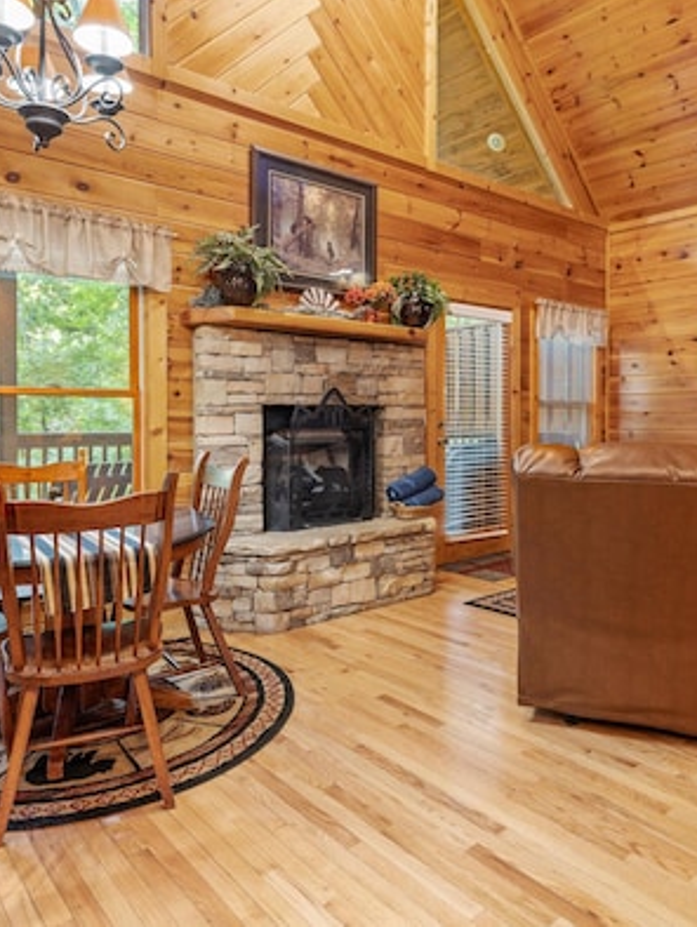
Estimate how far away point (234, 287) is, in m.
3.887
